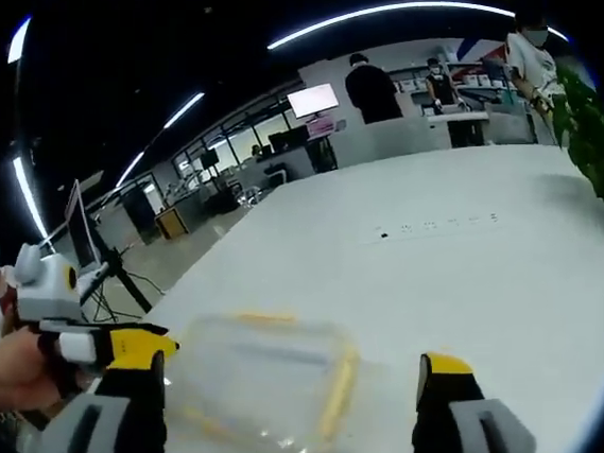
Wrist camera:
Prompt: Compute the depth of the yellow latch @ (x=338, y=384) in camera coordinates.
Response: 0.5 feet

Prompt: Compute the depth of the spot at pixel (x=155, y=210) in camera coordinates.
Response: 17.9 feet

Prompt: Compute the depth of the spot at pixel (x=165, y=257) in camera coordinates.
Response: 12.0 feet

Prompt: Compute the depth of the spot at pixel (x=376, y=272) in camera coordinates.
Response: 1.0 feet

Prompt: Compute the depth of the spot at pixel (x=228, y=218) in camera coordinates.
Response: 14.0 feet

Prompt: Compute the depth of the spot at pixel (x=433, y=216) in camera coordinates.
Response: 1.2 feet

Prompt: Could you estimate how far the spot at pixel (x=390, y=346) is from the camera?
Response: 0.6 feet

